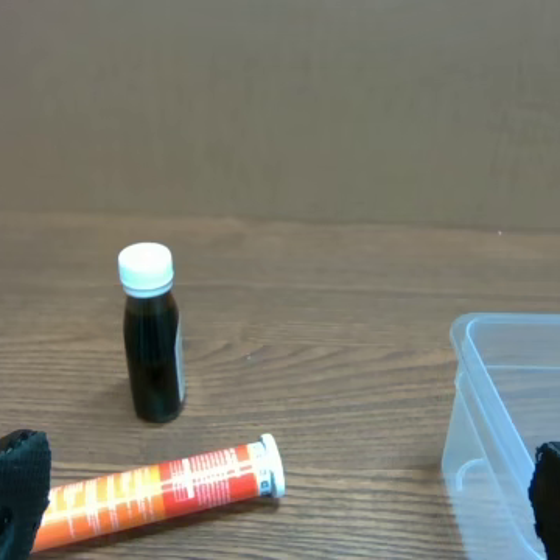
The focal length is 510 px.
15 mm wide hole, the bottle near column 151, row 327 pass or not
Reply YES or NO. NO
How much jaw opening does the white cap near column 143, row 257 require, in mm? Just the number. 29
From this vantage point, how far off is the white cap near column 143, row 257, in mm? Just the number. 284
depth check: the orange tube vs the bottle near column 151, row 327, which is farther bottle
